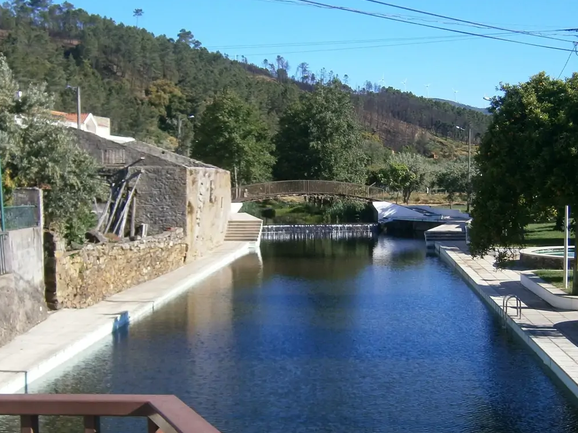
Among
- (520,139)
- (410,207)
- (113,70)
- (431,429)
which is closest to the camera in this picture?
(431,429)

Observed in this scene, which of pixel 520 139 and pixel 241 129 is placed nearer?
pixel 520 139

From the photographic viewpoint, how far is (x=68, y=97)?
58.1 metres

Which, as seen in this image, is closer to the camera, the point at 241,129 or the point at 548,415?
the point at 548,415

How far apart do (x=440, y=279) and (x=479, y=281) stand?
2.41 metres

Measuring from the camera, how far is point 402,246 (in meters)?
35.1

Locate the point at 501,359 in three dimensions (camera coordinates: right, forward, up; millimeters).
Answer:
(3423, 13084, -2308)

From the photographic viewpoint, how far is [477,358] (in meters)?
13.3

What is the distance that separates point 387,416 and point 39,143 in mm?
11871

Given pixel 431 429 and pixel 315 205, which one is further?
pixel 315 205

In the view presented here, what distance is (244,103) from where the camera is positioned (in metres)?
48.7

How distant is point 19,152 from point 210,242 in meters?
14.2

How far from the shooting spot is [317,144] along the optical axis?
48.4 meters

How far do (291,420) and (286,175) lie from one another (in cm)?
3992

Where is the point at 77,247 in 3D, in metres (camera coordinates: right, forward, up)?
(-4.76, 18.95, -0.72)

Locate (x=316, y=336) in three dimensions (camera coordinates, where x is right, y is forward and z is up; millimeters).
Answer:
(526, 15537, -2266)

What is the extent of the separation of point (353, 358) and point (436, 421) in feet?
11.8

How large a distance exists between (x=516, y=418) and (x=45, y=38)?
248 ft

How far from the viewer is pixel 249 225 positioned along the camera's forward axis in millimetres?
37823

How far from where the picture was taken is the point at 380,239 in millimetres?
38880

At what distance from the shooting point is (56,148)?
19139mm

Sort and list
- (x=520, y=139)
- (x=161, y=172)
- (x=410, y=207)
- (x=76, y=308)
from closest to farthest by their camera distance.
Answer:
(x=520, y=139), (x=76, y=308), (x=161, y=172), (x=410, y=207)

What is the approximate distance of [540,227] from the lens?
38.1 m
